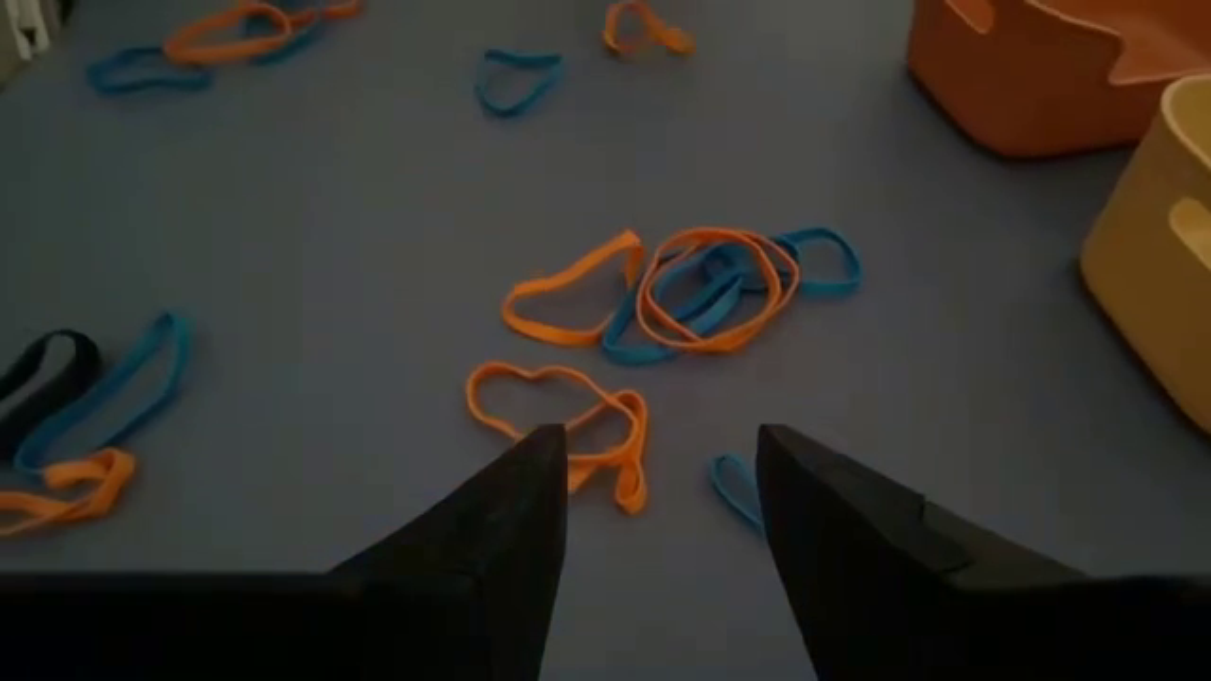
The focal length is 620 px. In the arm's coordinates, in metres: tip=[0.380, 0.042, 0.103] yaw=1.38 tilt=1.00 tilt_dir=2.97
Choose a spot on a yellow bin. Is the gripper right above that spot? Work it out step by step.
Yellow bin: at (1145, 256)
Spot straight below the gripper: (658, 604)
Offset right in the picture ≈ 0.193 m
Offset up in the picture ≈ 0.116 m
Picture right, in the arm's axes = (cos(yaw), sin(yaw)) = (cos(1.38), sin(1.38)) = (0.190, 0.982)
Picture up, in the arm's axes = (-sin(yaw), cos(yaw)) = (-0.982, 0.190)
Move = offset right * picture right + offset up * picture up = 0.193 * (0.190, 0.982) + 0.116 * (-0.982, 0.190) = (-0.077, 0.212) m
Target = tip + move = (0.380, 0.042) + (-0.077, 0.212) = (0.303, 0.254) m
Distance to move = sqrt((-0.077)^2 + 0.212^2) = 0.226 m
Lined up (within 0.02 m)? 0.226 >= 0.02, so no
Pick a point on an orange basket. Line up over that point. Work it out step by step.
Orange basket: at (1045, 72)
Spot straight below the gripper: (658, 604)
Offset right in the picture ≈ 0.190 m
Offset up in the picture ≈ 0.219 m
Picture right, in the arm's axes = (cos(yaw), sin(yaw)) = (cos(1.38), sin(1.38)) = (0.190, 0.982)
Picture up, in the arm's axes = (-sin(yaw), cos(yaw)) = (-0.982, 0.190)
Move = offset right * picture right + offset up * picture up = 0.190 * (0.190, 0.982) + 0.219 * (-0.982, 0.190) = (-0.179, 0.228) m
Target = tip + move = (0.380, 0.042) + (-0.179, 0.228) = (0.201, 0.270) m
Distance to move = sqrt((-0.179)^2 + 0.228^2) = 0.290 m
Lined up before the move (within 0.02 m)? 0.290 >= 0.02, so no
